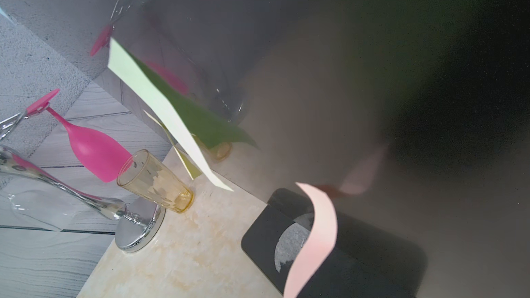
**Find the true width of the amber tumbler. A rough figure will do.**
71 millimetres

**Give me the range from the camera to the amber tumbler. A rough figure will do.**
448 millimetres

